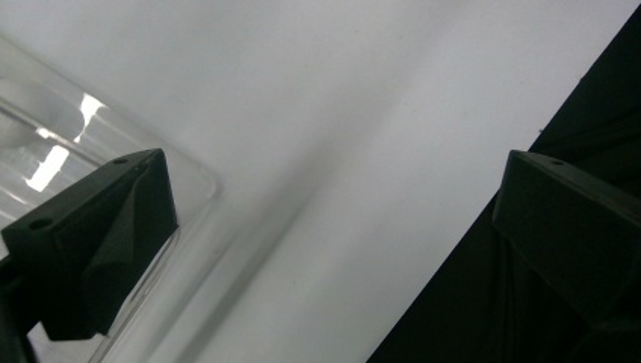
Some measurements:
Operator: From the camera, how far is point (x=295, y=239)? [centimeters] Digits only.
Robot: 17.9
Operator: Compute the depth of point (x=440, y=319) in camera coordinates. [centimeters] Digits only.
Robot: 20.3
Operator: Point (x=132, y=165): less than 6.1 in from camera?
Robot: Yes.
